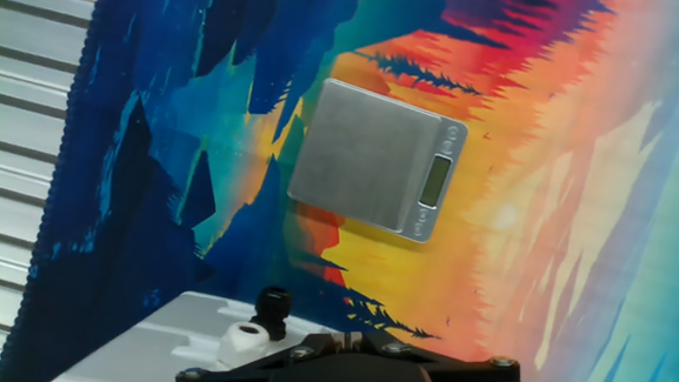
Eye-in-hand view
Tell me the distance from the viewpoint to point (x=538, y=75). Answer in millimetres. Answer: 401
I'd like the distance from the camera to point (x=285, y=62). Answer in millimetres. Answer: 413
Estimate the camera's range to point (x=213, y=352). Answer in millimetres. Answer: 315
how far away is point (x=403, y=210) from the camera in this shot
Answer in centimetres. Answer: 40.4
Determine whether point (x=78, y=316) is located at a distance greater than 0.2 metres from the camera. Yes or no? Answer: yes
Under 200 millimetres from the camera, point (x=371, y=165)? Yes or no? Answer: no
